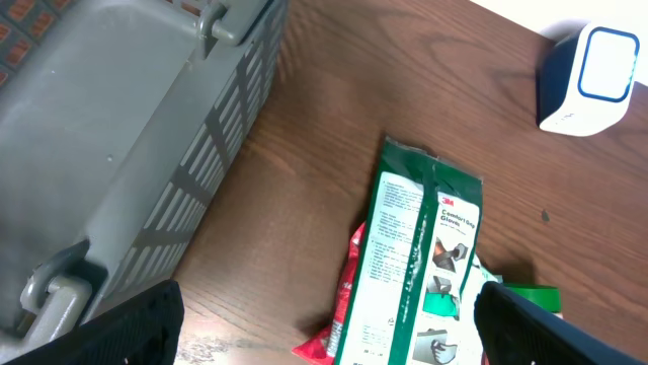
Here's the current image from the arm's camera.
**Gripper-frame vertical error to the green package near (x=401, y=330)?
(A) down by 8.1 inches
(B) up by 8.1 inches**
A

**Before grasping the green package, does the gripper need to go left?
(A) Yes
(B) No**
B

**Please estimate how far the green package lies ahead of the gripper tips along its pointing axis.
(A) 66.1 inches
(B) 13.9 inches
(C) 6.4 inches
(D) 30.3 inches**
C

